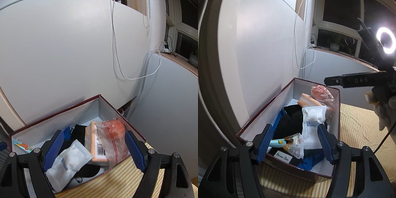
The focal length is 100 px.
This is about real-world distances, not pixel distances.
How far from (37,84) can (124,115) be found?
68.8 cm

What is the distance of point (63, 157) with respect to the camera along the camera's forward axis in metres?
0.169

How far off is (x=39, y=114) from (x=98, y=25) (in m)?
0.296

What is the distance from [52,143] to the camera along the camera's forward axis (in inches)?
3.03

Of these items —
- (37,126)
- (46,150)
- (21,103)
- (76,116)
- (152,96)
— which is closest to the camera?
(46,150)

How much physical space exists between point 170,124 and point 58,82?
25.58 inches

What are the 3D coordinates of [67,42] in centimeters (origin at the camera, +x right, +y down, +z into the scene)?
(-7.0, -13.0, 18.2)

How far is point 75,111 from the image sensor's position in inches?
10.64

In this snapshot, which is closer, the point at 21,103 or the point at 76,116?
the point at 21,103

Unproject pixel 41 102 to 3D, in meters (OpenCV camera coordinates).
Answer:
(-0.152, 0.008, 0.218)

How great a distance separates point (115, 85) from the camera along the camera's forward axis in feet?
1.299

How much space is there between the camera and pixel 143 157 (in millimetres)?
63

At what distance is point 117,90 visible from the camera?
42.6 cm

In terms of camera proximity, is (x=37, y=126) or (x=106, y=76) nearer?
(x=37, y=126)

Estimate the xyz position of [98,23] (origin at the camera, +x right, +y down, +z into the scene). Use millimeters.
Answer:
(2, -201, 195)

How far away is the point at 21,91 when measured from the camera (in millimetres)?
165

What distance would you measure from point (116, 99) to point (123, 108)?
266 millimetres

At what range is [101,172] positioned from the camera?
0.189 metres

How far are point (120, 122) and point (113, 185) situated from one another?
17.1cm

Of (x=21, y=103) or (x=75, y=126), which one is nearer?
(x=21, y=103)

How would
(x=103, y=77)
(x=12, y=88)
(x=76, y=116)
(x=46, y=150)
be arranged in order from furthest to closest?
(x=103, y=77)
(x=76, y=116)
(x=12, y=88)
(x=46, y=150)

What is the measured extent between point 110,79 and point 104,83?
0.030 m

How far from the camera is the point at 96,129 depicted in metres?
0.217
